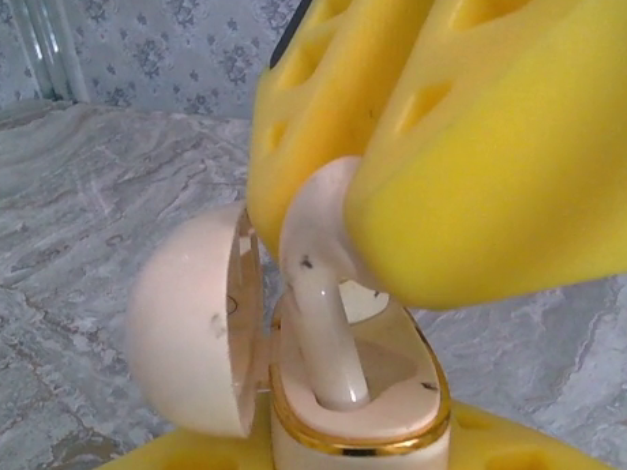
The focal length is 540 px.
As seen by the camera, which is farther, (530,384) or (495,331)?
(495,331)

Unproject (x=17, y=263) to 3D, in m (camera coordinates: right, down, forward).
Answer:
(-0.209, 0.020, 0.385)

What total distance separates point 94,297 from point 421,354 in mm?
329

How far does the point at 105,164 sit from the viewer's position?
50.3 cm

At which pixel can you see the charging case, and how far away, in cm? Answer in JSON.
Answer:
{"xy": [360, 440], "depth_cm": 5.5}

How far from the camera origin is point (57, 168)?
499mm

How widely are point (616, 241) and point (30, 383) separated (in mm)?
324

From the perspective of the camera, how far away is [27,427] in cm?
27.7

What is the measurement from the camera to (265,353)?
72 millimetres

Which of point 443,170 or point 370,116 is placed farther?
point 370,116

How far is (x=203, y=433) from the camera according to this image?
6.4 centimetres

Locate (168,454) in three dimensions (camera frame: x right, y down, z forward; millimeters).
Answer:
(-18, 27, 68)

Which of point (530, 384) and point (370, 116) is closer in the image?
point (370, 116)

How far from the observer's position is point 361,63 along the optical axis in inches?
2.57

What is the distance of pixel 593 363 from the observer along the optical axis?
30.2 centimetres

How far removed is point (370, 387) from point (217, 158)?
0.468 metres

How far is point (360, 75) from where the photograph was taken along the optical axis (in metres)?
0.065

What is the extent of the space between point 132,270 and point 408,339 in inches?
13.28

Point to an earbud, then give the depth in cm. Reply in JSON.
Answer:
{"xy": [323, 312], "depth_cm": 5.7}
